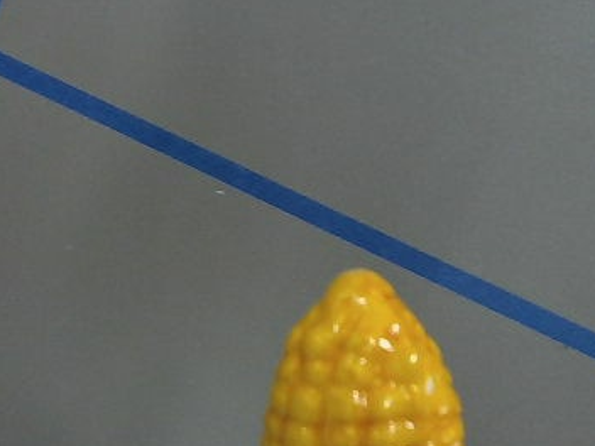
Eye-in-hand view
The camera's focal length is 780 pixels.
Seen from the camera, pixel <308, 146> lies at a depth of 33.8 cm.
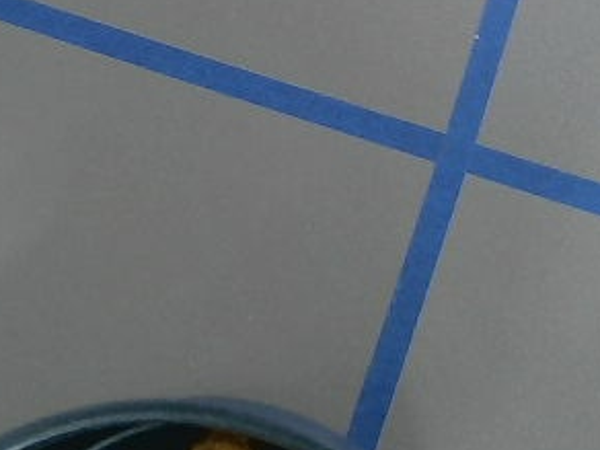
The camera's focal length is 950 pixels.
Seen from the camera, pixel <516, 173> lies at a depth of 30.6 cm.
